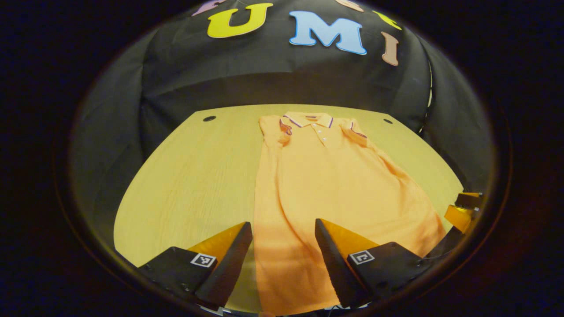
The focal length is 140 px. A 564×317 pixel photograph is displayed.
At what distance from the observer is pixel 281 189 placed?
238 mm

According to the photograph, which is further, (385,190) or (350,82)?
(350,82)

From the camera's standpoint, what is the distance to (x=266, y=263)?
13.8cm

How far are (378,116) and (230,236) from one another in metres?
0.830

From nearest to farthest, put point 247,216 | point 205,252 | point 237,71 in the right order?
1. point 205,252
2. point 247,216
3. point 237,71

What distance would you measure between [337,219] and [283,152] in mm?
199

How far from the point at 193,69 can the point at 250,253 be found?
85.1cm

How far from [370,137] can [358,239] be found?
43.5 centimetres

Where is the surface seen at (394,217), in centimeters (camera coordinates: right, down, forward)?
(20.7, 11.5, 17.7)

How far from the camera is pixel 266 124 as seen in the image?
43.0 centimetres

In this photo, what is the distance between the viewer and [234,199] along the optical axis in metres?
0.222

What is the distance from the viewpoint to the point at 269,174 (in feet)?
0.871

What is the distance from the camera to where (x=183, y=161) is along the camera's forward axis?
0.957 ft

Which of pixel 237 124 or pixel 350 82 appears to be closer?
pixel 237 124

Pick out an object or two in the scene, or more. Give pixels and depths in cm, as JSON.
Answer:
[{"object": "table", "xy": [189, 185], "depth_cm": 23.8}]

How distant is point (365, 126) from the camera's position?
0.477 meters

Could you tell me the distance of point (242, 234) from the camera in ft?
0.370

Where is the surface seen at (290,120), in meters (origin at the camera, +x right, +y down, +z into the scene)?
(0.030, -0.161, 0.464)
